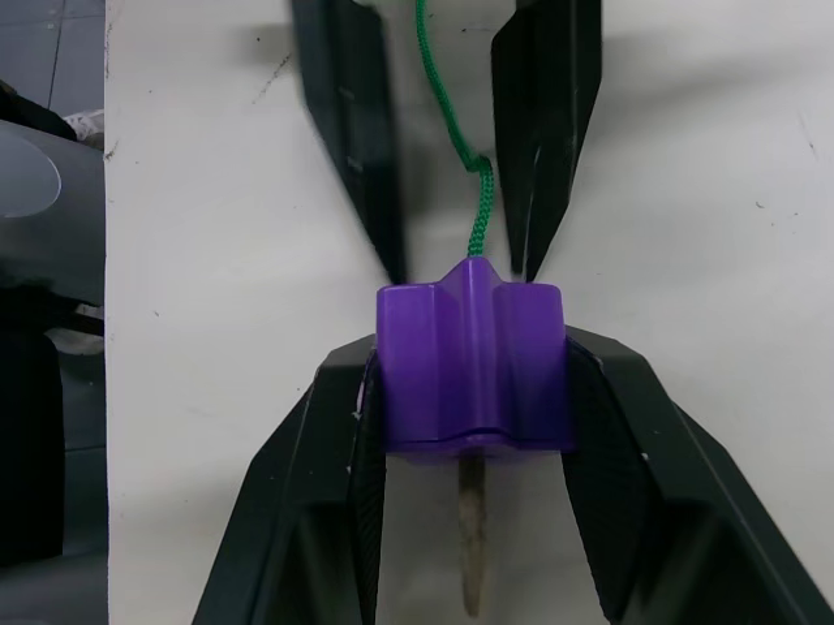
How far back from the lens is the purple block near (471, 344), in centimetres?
around 7.9 centimetres
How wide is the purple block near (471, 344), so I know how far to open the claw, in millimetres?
around 30 millimetres
